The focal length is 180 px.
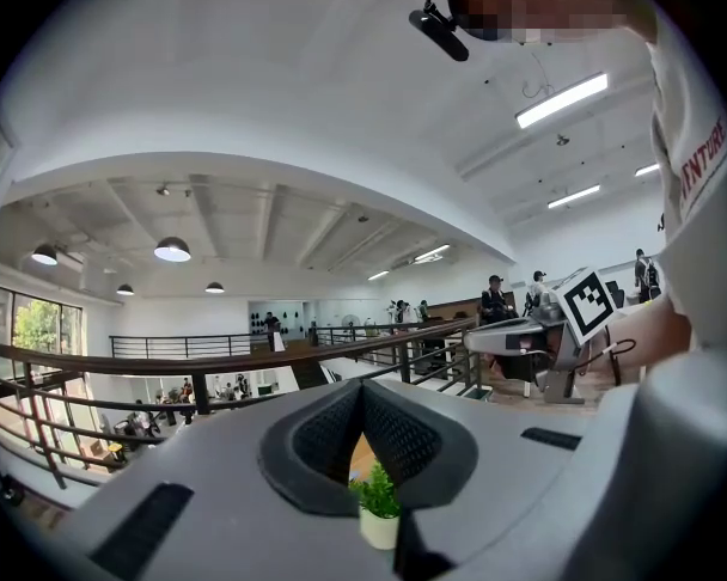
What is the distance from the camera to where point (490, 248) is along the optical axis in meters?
3.00

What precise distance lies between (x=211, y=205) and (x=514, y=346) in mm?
4998

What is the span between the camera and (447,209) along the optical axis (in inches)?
85.55

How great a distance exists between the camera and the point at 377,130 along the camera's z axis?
1745mm

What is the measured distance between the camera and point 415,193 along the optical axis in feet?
5.92

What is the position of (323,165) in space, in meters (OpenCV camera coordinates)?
(-0.300, -0.949, 1.190)

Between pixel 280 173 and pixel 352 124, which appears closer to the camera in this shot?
pixel 280 173

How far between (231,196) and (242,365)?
400.1 cm

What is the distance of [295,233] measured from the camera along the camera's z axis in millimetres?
5107

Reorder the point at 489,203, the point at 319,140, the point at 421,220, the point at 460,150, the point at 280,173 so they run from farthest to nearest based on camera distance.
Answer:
the point at 489,203
the point at 460,150
the point at 421,220
the point at 319,140
the point at 280,173

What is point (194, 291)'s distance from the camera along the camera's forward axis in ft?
15.68

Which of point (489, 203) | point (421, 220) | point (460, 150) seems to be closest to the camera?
point (421, 220)

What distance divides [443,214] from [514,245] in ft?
13.27

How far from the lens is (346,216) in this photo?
14.380 ft

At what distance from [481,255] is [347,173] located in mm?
5570

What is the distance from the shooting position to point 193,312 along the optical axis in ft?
15.83

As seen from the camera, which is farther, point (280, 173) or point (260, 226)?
point (260, 226)

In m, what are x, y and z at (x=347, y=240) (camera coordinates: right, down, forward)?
(-0.513, -1.585, 5.602)

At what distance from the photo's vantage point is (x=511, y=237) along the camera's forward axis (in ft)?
14.14

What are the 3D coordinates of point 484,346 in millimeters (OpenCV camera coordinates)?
(150, 69, 193)

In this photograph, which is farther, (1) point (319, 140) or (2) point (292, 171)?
(1) point (319, 140)

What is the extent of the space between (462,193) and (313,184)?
2.70 metres

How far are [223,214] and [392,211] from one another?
420.6 cm
